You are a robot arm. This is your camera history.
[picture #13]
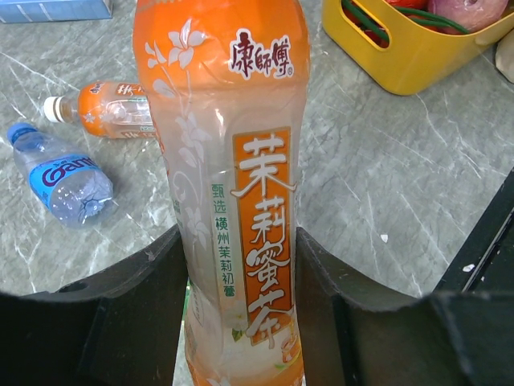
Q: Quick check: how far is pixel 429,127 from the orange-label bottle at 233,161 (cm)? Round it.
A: 39 centimetres
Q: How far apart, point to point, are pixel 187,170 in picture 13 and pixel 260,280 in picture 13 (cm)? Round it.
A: 5 centimetres
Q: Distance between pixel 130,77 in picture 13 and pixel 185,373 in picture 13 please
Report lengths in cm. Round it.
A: 37 centimetres
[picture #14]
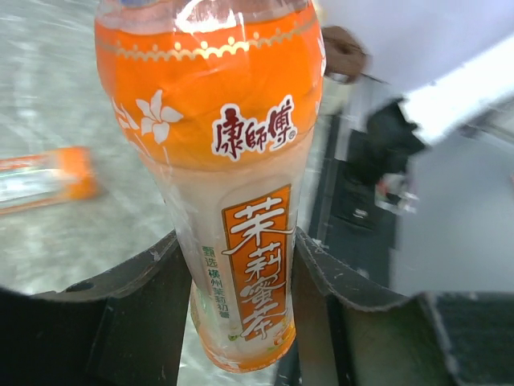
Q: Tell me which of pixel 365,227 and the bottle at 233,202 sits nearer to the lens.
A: the bottle at 233,202
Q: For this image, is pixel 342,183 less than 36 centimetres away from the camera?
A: no
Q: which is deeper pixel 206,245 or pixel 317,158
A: pixel 317,158
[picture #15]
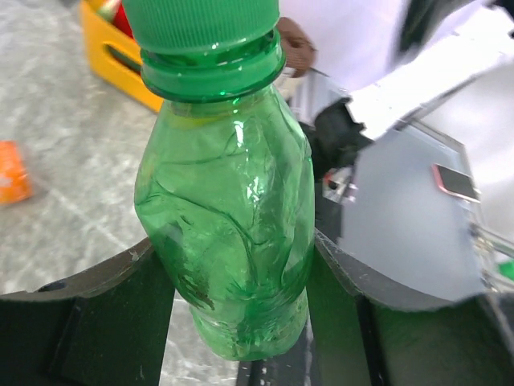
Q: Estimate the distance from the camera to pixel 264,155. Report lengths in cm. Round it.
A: 8 centimetres
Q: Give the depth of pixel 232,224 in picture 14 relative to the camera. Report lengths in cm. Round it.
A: 9 centimetres
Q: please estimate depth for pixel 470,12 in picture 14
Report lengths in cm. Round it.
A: 56 centimetres
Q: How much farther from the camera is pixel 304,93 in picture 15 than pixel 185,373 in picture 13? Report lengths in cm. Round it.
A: 37 centimetres
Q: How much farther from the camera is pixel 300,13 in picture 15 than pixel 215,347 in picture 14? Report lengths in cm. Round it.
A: 48 centimetres
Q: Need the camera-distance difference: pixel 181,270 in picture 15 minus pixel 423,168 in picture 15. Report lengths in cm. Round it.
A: -67 centimetres
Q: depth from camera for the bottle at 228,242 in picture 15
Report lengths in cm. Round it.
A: 9 centimetres
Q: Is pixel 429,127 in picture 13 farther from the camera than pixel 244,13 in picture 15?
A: yes
